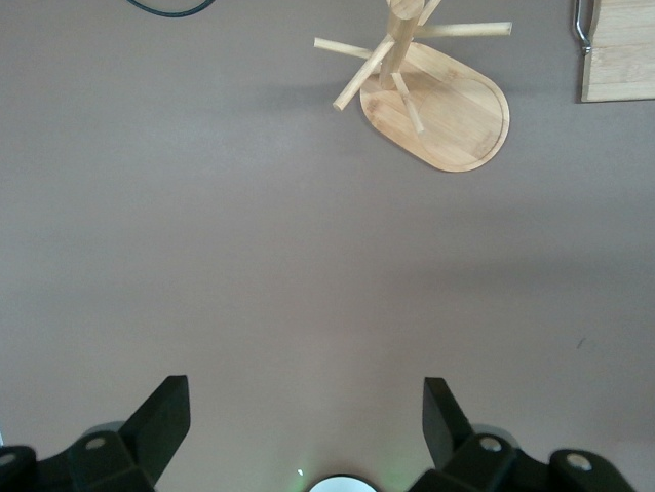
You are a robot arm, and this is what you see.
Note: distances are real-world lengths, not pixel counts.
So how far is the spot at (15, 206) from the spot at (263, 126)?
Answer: Estimated: 17.4 inches.
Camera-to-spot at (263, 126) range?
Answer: 23.5 inches or so.
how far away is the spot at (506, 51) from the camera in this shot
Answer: Close to 21.4 inches.
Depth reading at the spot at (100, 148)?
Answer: The depth is 24.7 inches.
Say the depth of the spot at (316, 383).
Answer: I'd estimate 26.5 inches.
